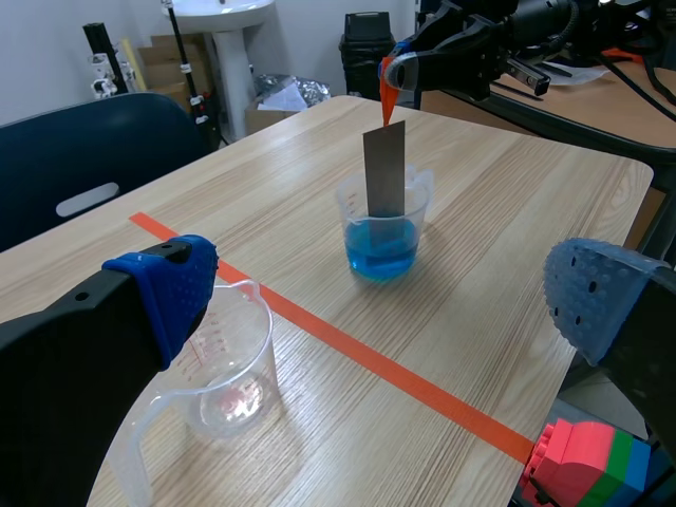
Question: Find the distance between pixel x=112, y=108 and the camera. Measure in centimetres. Just the number.
Answer: 73.0

Question: Find the distance between pixel x=31, y=224 and the camera. Measure in centimetres. Just the number.
Answer: 66.3

Question: Is pixel x=317, y=239 in front of pixel x=448, y=99, as seen from the camera? Return a boolean.
Answer: true

Question: Depth estimate for pixel x=299, y=211, please. Measure in centimetres. Just the number.
Answer: 54.9

